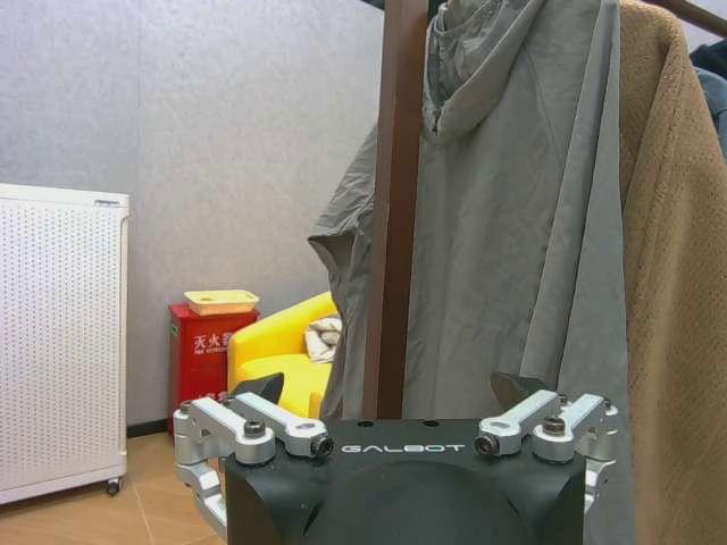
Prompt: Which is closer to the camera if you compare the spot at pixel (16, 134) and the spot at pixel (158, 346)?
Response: spot at pixel (16, 134)

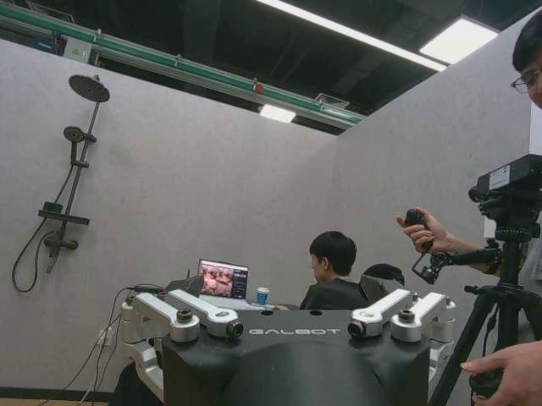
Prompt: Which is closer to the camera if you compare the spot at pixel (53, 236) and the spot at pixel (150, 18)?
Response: spot at pixel (53, 236)

